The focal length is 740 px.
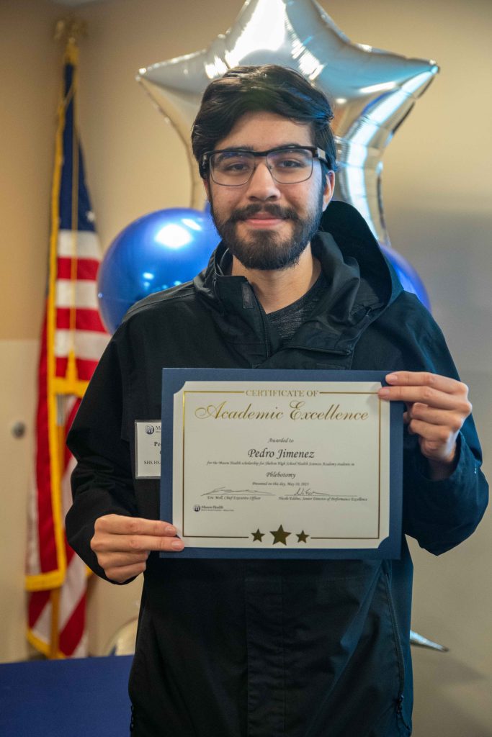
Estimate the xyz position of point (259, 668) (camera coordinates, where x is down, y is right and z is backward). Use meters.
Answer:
(0.40, 0.02, -0.98)

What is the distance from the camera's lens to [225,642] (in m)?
1.01

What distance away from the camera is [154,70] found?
1973 millimetres

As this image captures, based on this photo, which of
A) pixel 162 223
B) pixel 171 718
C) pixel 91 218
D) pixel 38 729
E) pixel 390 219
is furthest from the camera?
pixel 91 218

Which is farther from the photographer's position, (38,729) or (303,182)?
(38,729)

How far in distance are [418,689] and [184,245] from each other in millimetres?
1566

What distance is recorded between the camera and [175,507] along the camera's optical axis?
3.21ft

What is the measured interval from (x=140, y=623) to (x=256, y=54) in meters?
1.37

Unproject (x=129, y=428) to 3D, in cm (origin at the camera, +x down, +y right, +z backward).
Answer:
(9, -17, -106)

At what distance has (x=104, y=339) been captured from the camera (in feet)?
9.23

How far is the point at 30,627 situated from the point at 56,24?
92.9 inches

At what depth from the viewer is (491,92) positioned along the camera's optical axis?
2.23 m

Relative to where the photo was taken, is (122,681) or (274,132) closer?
(274,132)

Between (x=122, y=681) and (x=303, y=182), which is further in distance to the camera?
(x=122, y=681)

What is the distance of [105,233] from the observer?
2.96 m

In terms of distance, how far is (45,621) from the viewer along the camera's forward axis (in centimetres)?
286

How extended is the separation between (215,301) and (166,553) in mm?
358

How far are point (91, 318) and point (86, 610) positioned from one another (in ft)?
3.85

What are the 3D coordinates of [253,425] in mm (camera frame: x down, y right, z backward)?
(76, 10, -980)

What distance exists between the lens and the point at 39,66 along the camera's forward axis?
290 cm

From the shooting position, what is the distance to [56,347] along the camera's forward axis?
2789 mm

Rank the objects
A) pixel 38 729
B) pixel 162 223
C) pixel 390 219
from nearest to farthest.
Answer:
pixel 38 729
pixel 162 223
pixel 390 219

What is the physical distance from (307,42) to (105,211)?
1353 millimetres
